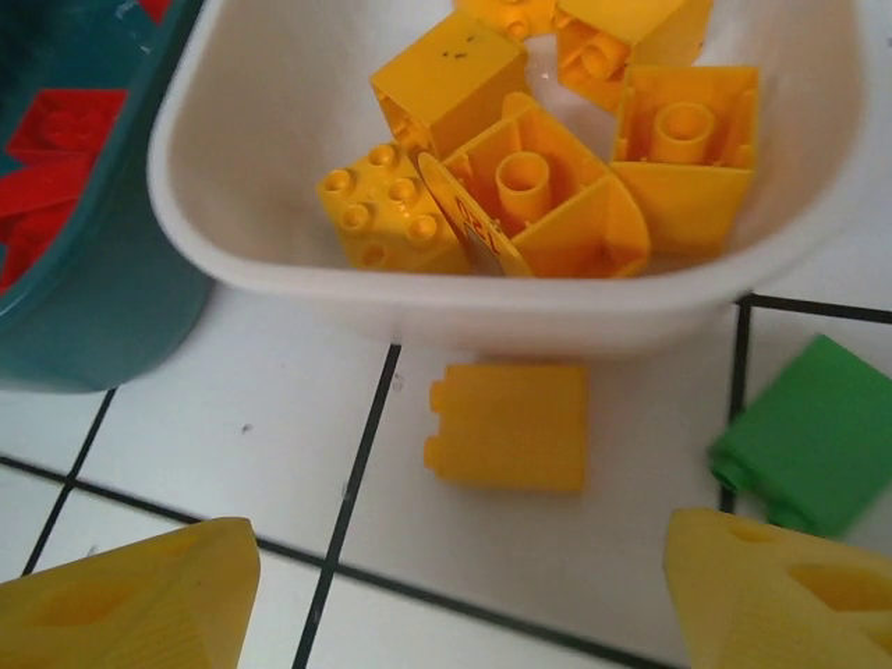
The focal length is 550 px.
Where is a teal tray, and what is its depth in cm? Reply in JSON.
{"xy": [109, 300], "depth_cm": 15.5}
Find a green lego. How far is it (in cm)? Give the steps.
Location: (810, 449)
Opposite edges: (767, 503), (880, 373)
Span in pixels = sqrt((880 - 767)^2 + (503 - 373)^2) = 172 px
Physical span: about 4.1 cm
Distance = focal length * physical span / span in pixels = 550 * 4.1 / 172 = 13.1 cm
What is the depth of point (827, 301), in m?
0.15
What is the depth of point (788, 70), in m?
0.13
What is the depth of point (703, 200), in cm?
13.3
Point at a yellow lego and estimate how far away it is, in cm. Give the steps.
Location: (512, 421)
Opposite edges: (439, 428), (587, 428)
Span in pixels = 587 - 439 = 148 px
Physical span: about 3.8 cm
Distance = focal length * physical span / span in pixels = 550 * 3.8 / 148 = 14.1 cm
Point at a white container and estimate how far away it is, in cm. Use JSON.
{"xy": [271, 108], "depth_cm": 18.3}
